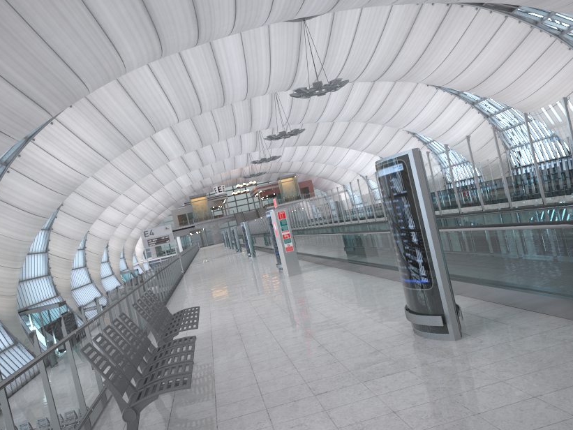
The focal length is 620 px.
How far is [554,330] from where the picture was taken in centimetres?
542

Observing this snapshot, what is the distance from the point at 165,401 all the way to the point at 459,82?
1940 inches

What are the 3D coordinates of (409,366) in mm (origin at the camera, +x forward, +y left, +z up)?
(5378, -1075, -1322)

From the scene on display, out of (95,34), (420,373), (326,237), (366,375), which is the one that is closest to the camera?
(420,373)

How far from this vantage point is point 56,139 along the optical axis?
135ft

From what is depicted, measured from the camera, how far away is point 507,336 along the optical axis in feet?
18.4

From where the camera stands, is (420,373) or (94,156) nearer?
(420,373)

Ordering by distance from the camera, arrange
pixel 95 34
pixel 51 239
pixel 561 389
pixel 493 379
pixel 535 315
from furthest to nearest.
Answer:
pixel 51 239 → pixel 95 34 → pixel 535 315 → pixel 493 379 → pixel 561 389

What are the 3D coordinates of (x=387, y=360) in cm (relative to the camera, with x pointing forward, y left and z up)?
(574, -94, -136)

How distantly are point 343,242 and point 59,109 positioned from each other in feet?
68.5

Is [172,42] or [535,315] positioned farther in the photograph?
[172,42]

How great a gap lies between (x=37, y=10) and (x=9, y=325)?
28471 mm

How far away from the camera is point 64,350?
5927mm

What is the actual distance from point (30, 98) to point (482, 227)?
80.4 ft

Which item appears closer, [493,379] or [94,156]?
[493,379]

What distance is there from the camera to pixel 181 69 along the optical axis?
137ft

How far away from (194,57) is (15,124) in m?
15.9

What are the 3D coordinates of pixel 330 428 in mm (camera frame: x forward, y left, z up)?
(4290, -306, -1488)

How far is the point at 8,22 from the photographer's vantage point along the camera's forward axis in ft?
76.9

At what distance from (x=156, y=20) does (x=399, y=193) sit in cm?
2376

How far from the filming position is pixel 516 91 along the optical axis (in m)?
50.3

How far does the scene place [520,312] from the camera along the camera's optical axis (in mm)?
6400

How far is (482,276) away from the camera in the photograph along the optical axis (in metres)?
7.58
